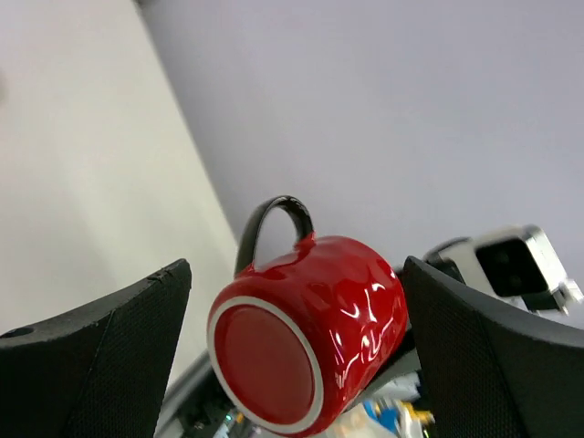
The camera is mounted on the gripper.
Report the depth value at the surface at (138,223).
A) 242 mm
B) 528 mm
B
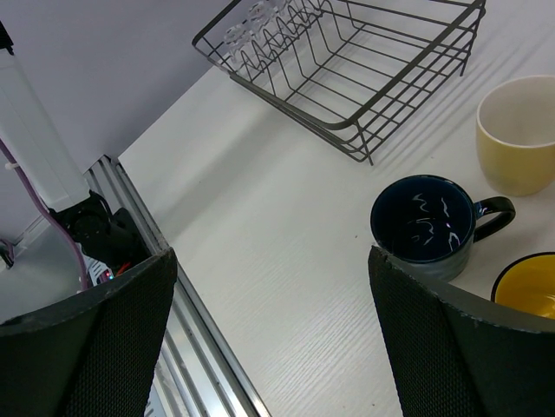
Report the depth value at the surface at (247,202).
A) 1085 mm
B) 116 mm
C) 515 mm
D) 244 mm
C
